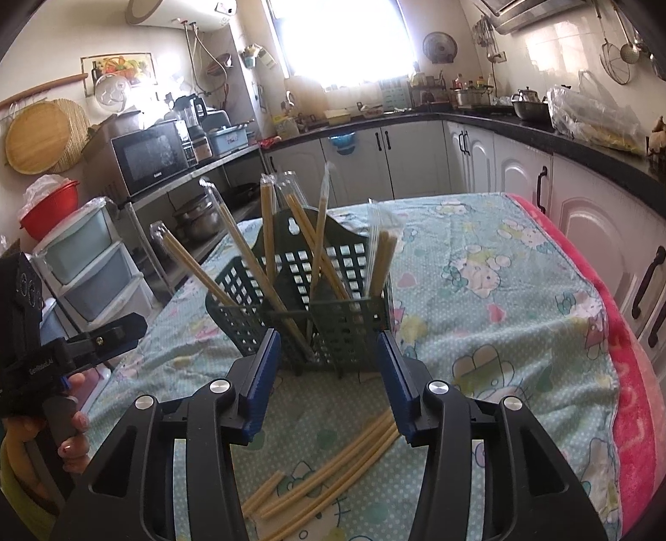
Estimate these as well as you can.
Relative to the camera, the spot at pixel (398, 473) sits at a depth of 6 inches.
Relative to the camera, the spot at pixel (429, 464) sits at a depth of 2 inches.
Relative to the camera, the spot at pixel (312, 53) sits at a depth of 67 inches.
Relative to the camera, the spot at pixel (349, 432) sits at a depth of 8 inches.
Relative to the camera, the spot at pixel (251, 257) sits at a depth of 9 inches.
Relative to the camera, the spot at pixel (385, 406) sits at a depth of 9 inches.
